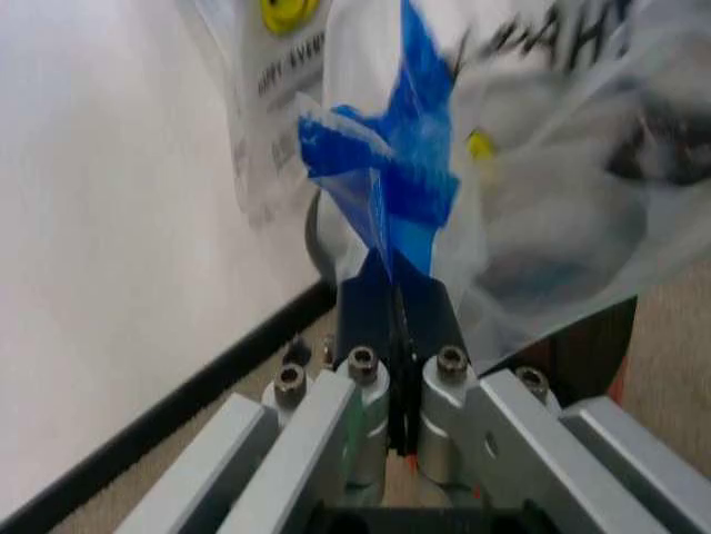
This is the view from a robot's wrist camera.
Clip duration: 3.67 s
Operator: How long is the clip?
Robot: The clip is 3.67 seconds long.
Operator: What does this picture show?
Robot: A gripper is holding a piece of crumpled blue plastic in front of some pale, see-through plastic with printing on it.
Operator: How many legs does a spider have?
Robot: Eight legs
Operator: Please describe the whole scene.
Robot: A metal gripper with black fingertips pinches some crumpled blue plastic. Behind it, pale see-through plastic with dark lettering and yellow spots hangs over what looks like a dark, rounded container. To the left is a plain white surface edged by a black strip, with a brownish floor below.
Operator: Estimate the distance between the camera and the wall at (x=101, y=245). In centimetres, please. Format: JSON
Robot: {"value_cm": 46.0}
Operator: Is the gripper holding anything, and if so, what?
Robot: Yes, it is holding a crumpled piece of blue plastic.
